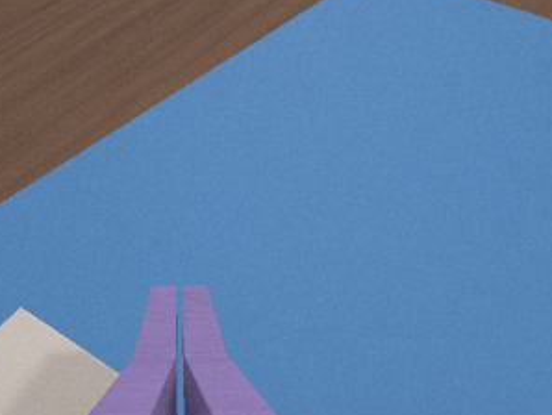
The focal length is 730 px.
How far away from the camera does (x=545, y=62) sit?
0.303m

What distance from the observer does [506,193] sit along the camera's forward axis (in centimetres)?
25.5

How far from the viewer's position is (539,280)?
229mm

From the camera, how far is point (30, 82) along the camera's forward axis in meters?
0.328

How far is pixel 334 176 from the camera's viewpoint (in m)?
0.266

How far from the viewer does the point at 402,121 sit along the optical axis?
0.285 meters

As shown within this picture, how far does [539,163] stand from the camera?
0.263m

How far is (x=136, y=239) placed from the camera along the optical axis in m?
0.252
